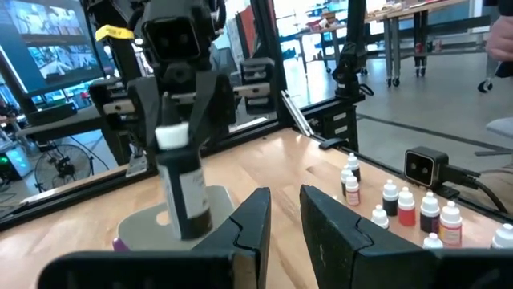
Q1. If the monitor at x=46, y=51 is struck on the side facing toward the white cap at x=171, y=135, which way does it get knocked from the camera's view, right or left?
A1. Left

Q2. A point further along the ray from the monitor past the white cap at x=171, y=135 lies on which side of the white cap at x=171, y=135, right or left?
A2. Right

Q3. Does the white cap at x=171, y=135 fall short of being as far from the camera as the monitor?
A3. Yes

